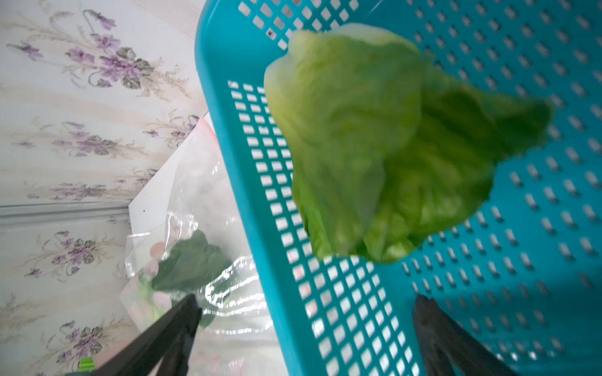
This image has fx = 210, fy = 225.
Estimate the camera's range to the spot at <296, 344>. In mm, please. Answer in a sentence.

The camera is separated from the spot at <296, 344> by 116 mm.

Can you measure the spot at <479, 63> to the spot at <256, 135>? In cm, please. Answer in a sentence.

From the spot at <479, 63> to the spot at <256, 135> it is 16.7 cm.

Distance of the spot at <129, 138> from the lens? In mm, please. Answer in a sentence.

Measured from the camera, the spot at <129, 138> is 426 mm away.

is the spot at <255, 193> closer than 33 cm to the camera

Yep

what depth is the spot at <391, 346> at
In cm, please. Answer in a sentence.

Looking through the camera, the spot at <391, 346> is about 15.9 cm away.

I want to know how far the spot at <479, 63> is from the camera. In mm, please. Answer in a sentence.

Looking through the camera, the spot at <479, 63> is about 147 mm away.

